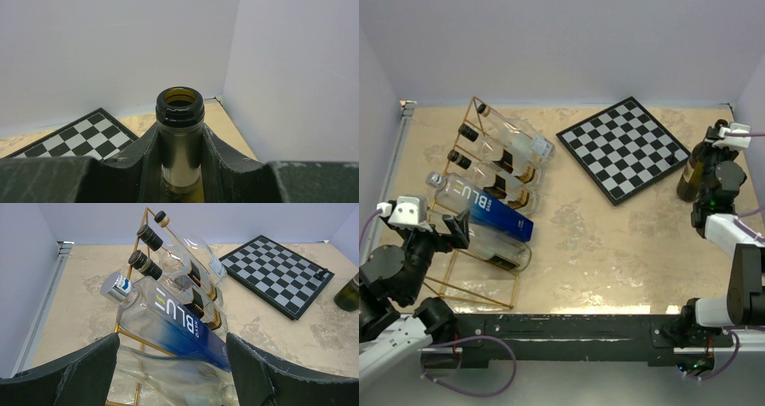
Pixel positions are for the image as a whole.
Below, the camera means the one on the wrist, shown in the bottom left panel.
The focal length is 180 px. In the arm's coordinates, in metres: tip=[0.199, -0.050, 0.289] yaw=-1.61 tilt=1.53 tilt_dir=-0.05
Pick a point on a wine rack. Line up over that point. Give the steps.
Wine rack: at (143, 339)
Where the gripper would land: (166, 405)
Error right in the picture ≈ -0.038 m
Error up in the picture ≈ 0.051 m
Picture right, in the arm's axes = (cos(yaw), sin(yaw)) = (cos(-1.61), sin(-1.61)) = (-0.039, -0.999)
Picture up, in the arm's axes = (-sin(yaw), cos(yaw)) = (0.999, -0.039)
Move = error right × picture right + error up × picture up = -0.038 × (-0.039, -0.999) + 0.051 × (0.999, -0.039) = (0.052, 0.036) m
Target = tip + move = (0.199, -0.050) + (0.052, 0.036) = (0.251, -0.014) m
Distance to move = √(0.052² + 0.036²) = 0.063 m
Lined up already (within 0.02 m)? 0.063 ≥ 0.02, so no
